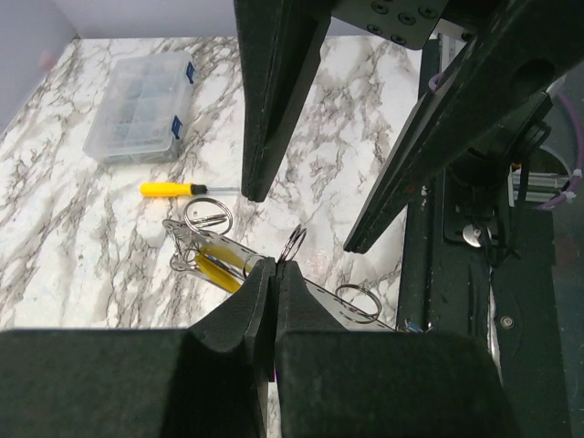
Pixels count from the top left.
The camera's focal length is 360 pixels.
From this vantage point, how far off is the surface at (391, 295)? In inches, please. 15.4 inches
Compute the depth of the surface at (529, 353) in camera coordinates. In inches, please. 13.5 inches
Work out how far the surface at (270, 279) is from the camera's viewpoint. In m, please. 0.123 metres
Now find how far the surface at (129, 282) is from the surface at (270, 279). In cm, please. 39.0 centimetres
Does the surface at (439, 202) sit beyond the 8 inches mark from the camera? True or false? true
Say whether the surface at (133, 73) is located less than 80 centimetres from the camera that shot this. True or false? true
